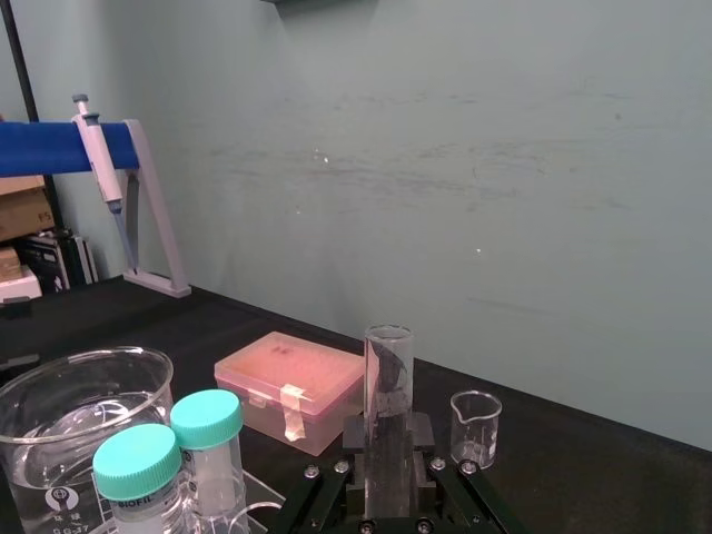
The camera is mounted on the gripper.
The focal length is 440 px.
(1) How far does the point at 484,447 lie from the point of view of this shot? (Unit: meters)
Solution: 0.342 meters.
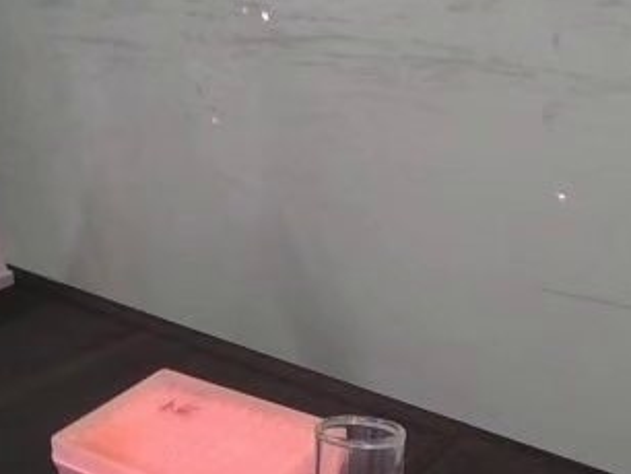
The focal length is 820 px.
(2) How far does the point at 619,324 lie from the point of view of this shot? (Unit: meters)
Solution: 0.704 meters.
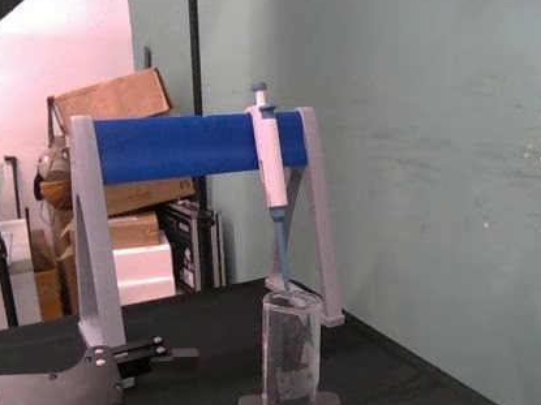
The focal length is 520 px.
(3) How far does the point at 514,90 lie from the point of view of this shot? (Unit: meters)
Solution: 0.754 meters.
